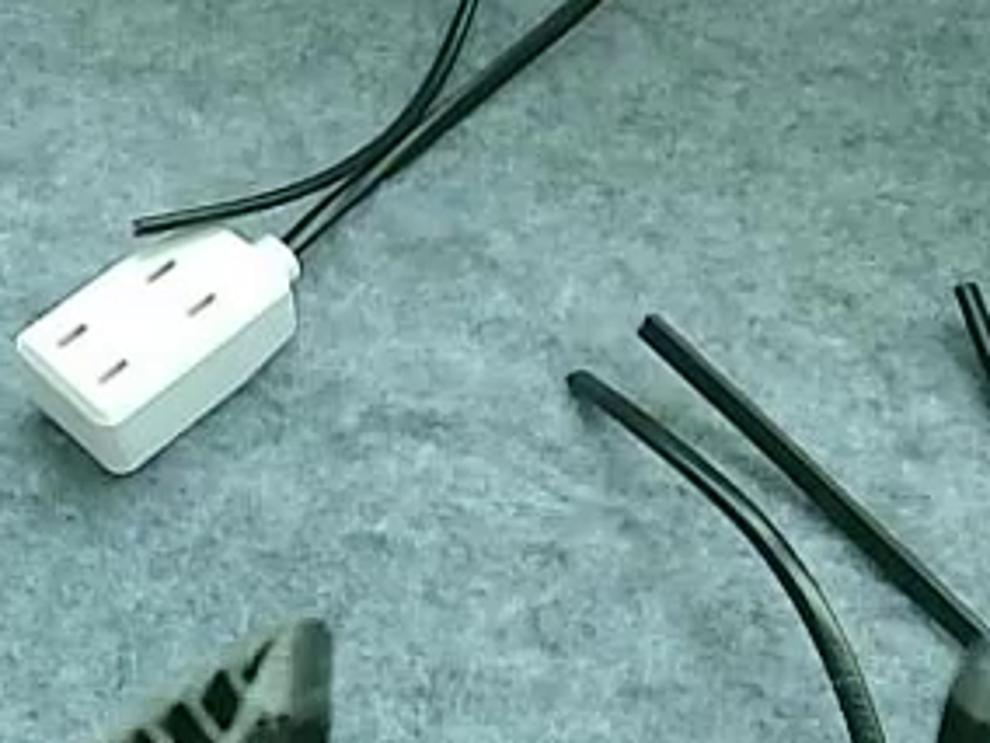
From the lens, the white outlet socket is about 297 millimetres away.
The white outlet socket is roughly 34 millimetres across.
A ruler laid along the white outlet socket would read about 56 millimetres.
